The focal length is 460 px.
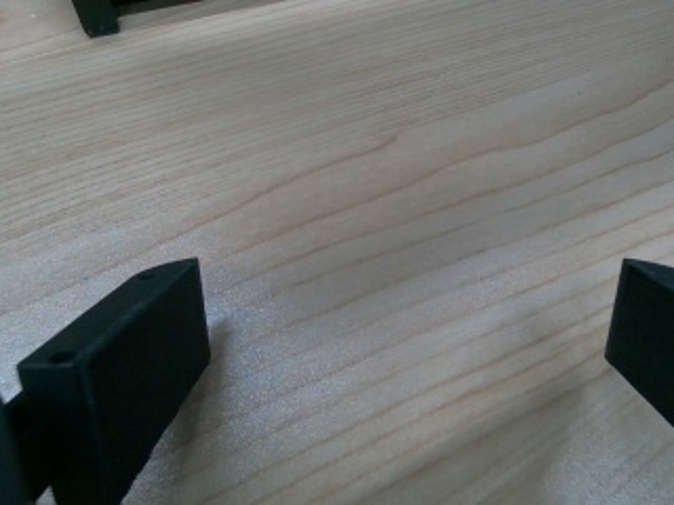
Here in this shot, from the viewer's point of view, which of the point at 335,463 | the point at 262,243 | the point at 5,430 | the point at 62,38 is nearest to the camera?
the point at 5,430

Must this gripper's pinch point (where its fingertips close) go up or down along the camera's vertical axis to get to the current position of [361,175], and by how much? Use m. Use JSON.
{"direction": "up", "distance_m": 0.033}

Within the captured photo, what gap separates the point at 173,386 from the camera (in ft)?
0.274

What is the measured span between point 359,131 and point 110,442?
4.91 inches

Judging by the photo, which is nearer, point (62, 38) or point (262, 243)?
point (262, 243)

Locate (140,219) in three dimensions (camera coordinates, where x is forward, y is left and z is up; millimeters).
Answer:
(139, 58, 10)

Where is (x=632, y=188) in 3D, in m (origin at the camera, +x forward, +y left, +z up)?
(0.161, -0.109, 0.024)

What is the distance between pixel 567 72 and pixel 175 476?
20.6 centimetres

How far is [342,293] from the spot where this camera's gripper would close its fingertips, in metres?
0.025

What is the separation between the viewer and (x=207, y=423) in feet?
0.374

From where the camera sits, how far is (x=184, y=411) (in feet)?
0.378

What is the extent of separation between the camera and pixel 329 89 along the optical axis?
0.170m

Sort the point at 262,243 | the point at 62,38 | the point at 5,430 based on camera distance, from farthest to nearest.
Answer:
the point at 62,38 > the point at 262,243 > the point at 5,430

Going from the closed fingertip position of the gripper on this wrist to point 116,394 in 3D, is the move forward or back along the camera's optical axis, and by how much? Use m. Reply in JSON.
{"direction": "back", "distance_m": 0.044}

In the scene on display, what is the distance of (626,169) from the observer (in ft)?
0.543

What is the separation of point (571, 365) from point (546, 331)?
0.011m

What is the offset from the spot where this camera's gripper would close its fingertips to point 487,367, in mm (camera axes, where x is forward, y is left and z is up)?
(13, -26, -25)

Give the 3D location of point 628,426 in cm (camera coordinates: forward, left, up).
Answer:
(12.0, -8.0, -4.8)

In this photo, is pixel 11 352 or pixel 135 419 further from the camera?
pixel 11 352

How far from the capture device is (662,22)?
221 millimetres

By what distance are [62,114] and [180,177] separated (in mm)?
46

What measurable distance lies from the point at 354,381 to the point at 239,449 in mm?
33

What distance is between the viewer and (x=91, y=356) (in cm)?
6.4

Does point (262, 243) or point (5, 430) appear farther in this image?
point (262, 243)

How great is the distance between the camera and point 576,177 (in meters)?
0.161

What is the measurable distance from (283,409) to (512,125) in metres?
0.132

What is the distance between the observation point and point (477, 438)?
0.116m
